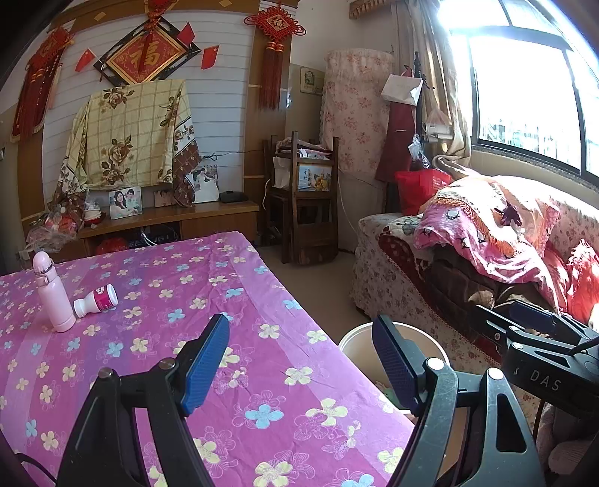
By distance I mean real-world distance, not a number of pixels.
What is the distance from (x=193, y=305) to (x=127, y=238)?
48.84 inches

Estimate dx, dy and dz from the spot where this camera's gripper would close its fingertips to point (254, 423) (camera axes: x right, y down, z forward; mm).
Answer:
(-53, 164, 88)

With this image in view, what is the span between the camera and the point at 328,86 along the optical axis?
1445 millimetres

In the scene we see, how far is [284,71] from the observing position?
4.785ft

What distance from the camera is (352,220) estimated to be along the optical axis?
1736 mm

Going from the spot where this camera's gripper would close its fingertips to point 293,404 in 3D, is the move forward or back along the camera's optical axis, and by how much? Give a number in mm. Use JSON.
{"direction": "forward", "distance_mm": 120}

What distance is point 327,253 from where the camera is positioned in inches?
65.49

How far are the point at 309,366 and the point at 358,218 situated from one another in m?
1.554

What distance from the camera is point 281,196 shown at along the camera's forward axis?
5.165ft

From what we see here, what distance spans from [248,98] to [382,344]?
6.335 feet

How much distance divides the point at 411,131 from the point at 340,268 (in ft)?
3.475

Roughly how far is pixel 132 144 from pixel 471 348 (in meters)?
2.033

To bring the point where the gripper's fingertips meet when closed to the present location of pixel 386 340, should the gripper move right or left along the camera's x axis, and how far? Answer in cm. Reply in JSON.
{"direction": "right", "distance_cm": 4.1}

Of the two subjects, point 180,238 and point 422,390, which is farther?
point 180,238

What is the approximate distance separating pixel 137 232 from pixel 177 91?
3.295 feet

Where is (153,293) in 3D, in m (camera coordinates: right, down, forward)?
(-0.336, 0.082, 0.451)

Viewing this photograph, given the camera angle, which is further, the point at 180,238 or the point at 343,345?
the point at 180,238

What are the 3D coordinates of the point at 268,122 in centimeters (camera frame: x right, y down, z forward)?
(-24.3, -109.4, 162.4)

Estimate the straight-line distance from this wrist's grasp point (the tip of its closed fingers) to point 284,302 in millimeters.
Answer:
341

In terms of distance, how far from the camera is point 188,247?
70.8 centimetres

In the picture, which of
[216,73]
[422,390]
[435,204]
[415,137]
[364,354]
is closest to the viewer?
[422,390]

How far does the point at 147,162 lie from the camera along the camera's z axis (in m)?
1.217

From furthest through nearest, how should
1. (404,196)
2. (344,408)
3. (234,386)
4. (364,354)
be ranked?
(404,196), (364,354), (234,386), (344,408)

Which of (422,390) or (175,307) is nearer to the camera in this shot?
(422,390)

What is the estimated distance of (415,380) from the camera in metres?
0.068

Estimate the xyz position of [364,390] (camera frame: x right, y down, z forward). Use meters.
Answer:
(0.090, 0.184, 0.270)

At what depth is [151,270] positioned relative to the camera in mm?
545
